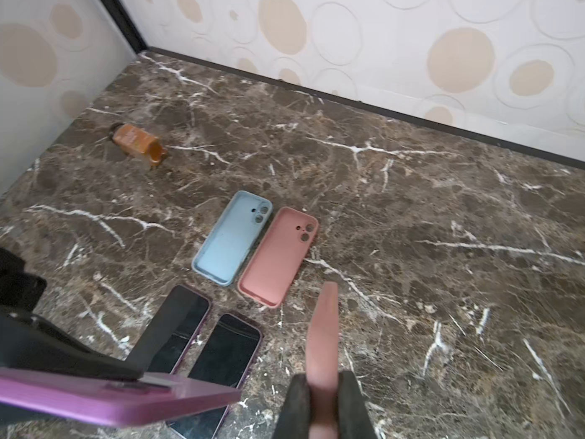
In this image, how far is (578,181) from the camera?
417 millimetres

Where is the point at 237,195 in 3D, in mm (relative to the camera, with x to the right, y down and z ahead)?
(-94, -39, 513)

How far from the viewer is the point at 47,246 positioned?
542 millimetres

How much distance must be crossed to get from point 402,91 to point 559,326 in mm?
447

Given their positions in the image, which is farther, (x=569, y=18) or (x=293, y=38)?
(x=293, y=38)

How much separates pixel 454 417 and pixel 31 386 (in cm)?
39.7

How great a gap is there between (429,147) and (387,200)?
134mm

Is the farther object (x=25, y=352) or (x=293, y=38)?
(x=293, y=38)

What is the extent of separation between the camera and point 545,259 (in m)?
0.38

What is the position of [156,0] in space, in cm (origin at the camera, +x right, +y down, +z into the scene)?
(-29.2, -45.1, 66.9)

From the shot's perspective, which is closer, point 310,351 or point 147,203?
point 310,351

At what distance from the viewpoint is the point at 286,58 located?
61.7 centimetres

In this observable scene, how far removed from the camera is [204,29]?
2.186 ft

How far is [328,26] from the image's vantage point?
519mm

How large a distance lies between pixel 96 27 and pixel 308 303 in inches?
30.82

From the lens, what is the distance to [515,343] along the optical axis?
33.9cm

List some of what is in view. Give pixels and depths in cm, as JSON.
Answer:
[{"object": "table", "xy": [489, 239], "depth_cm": 40.4}, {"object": "blue case", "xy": [231, 237], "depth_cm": 48.3}]

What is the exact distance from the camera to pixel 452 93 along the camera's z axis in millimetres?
491
